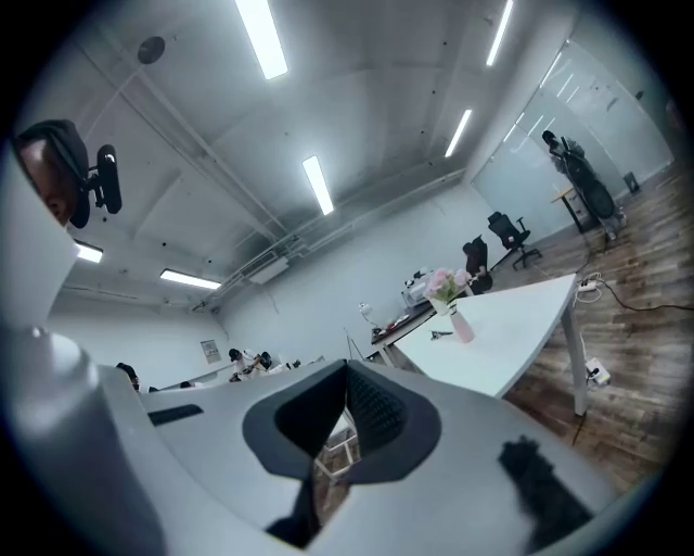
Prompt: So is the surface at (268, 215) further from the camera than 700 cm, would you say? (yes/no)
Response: No

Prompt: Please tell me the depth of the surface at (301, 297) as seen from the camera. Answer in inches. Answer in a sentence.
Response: The distance between the lens and the surface at (301, 297) is 147.5 in.

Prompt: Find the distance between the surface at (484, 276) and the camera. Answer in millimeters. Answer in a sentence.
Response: The z-distance from the camera to the surface at (484, 276) is 1988 mm.

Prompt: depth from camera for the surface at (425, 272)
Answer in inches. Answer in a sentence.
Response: The surface at (425, 272) has a depth from the camera of 115.2 in.

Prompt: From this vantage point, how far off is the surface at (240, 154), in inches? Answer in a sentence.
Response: The surface at (240, 154) sits 66.9 in from the camera.

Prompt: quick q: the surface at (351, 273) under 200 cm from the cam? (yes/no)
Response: No

